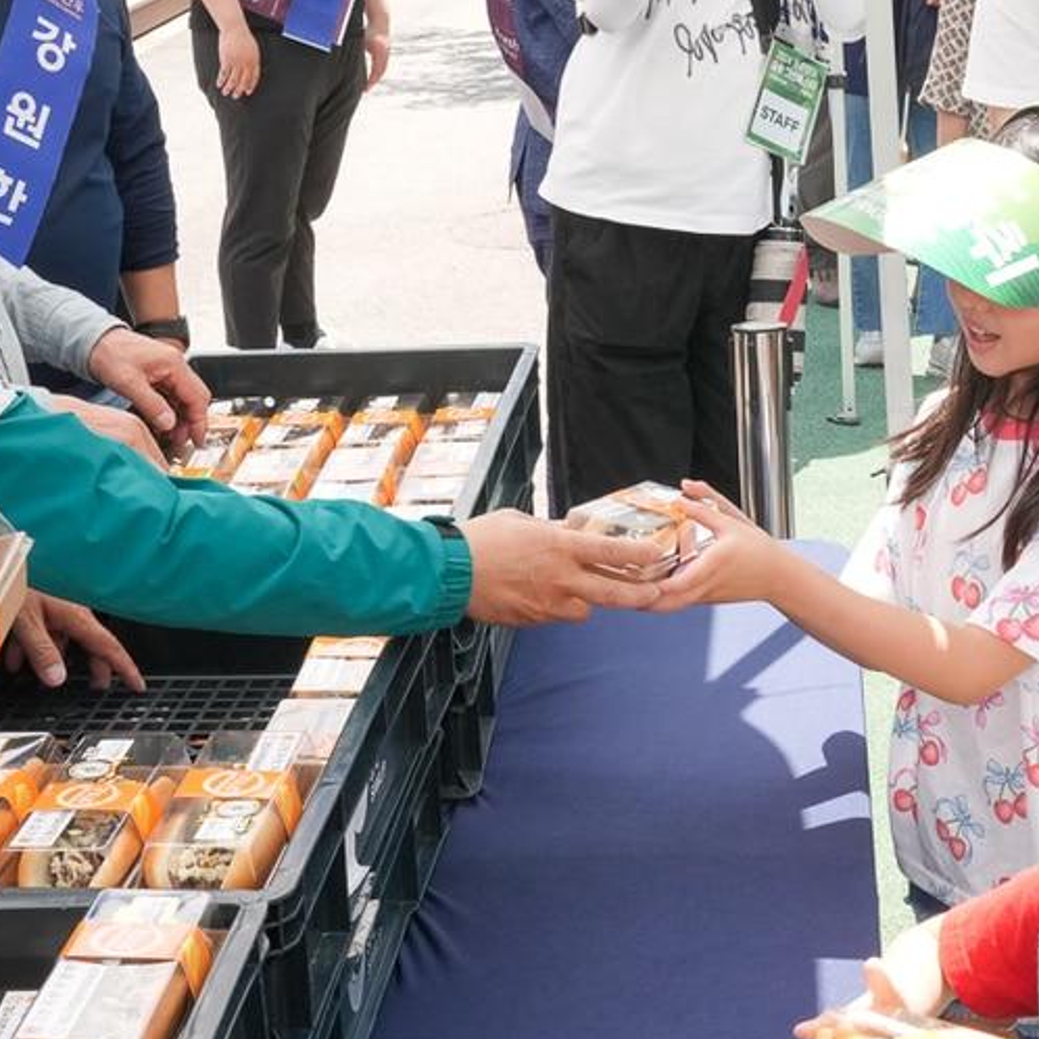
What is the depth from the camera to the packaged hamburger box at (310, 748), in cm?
207.2
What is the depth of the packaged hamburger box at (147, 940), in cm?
164.3
